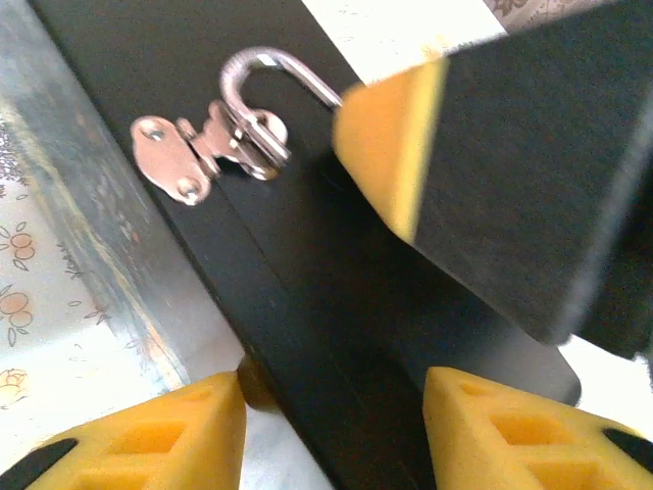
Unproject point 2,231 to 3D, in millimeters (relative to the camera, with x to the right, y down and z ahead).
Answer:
(-188, -8, 225)

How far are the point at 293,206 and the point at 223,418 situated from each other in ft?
0.16

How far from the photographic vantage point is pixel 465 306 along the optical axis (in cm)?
11.1

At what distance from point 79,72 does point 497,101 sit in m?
0.09

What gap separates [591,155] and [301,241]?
0.06 meters

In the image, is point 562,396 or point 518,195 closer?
point 518,195

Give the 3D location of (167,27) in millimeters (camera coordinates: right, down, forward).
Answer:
(-42, -56, 101)

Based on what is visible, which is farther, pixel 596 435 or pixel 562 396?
pixel 562 396

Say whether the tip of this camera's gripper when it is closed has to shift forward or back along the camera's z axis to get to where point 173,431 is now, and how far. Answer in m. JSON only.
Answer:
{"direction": "back", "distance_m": 0.024}

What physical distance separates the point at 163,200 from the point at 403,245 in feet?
0.20

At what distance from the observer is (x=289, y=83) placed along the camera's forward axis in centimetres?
11.1

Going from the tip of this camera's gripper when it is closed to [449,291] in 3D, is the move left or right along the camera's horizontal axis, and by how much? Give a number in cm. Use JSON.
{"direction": "right", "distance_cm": 3.1}

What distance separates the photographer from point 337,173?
107mm

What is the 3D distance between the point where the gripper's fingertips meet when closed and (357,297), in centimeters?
2.3

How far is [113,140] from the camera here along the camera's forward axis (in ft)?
0.28

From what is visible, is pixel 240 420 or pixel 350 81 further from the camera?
pixel 350 81

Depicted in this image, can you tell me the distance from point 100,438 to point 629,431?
0.09 meters

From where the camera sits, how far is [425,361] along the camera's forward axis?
0.10 meters

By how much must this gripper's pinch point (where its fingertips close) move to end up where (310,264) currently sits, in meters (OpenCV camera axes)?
(-0.006, -0.030, 0.000)

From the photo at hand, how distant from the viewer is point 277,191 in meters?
0.10

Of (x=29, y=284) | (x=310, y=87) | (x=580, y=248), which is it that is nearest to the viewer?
(x=580, y=248)

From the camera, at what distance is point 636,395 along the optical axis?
1.309 feet

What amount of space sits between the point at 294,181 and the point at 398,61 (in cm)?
41.9

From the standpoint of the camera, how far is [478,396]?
77 mm

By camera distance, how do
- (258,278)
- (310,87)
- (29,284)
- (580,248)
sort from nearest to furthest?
(580,248) < (258,278) < (310,87) < (29,284)

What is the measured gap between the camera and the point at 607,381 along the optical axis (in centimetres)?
39.0

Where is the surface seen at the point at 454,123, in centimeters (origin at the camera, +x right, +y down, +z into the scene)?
(2.1, -2.1, 6.7)
